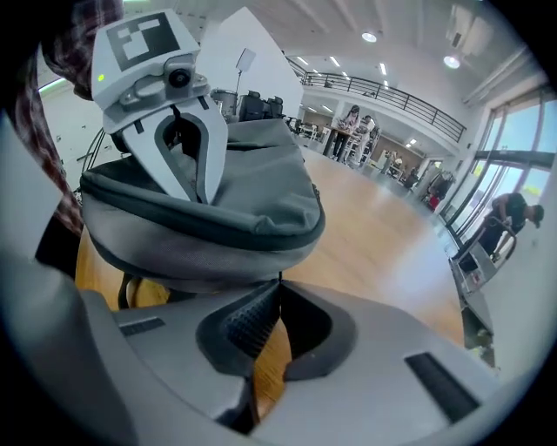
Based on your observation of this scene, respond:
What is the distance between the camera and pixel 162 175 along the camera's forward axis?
83 mm

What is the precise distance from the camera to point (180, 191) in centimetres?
9.5

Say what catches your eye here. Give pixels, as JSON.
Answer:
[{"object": "bag", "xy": [244, 200]}, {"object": "dark zipper band", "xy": [199, 228]}]

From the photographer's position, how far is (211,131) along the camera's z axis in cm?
10.0

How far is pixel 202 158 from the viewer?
0.101 meters

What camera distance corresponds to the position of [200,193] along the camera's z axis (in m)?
0.105

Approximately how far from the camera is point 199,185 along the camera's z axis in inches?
4.10
